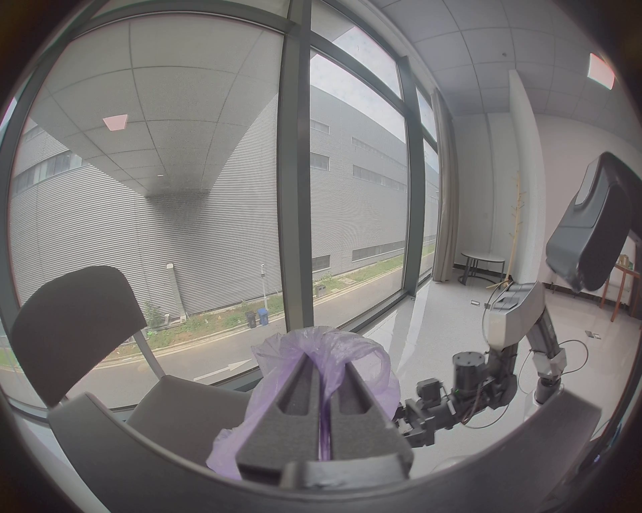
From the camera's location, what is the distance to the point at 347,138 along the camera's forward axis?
3.289 ft

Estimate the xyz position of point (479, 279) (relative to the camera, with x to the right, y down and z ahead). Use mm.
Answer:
(2589, 363, 2194)

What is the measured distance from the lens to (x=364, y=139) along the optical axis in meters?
1.108

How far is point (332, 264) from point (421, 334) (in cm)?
91.7

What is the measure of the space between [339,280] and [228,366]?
0.839 m

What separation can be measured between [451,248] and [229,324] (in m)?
2.725

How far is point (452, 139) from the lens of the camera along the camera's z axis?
2.005 metres

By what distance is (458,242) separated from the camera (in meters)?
2.686

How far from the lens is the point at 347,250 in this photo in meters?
1.155

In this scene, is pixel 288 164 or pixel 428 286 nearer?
pixel 288 164

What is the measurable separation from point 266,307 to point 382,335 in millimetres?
896

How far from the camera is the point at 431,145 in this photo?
2000 mm

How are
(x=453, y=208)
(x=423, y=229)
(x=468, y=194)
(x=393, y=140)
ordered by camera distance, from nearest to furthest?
(x=393, y=140) → (x=423, y=229) → (x=453, y=208) → (x=468, y=194)

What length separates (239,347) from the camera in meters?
0.785

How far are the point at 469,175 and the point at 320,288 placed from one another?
11.277 ft

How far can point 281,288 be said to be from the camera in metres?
0.892

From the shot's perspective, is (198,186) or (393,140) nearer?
(198,186)

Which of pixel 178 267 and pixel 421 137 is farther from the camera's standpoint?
pixel 421 137

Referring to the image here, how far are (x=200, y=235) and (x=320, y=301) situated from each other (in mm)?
761

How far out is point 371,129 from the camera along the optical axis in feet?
3.770

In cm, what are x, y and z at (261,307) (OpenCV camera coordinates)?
(-29.7, 25.5, 83.8)

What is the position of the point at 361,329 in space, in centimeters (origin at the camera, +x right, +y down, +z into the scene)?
(32.9, 57.3, 130.6)

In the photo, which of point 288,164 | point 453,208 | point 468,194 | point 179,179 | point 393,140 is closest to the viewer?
point 179,179
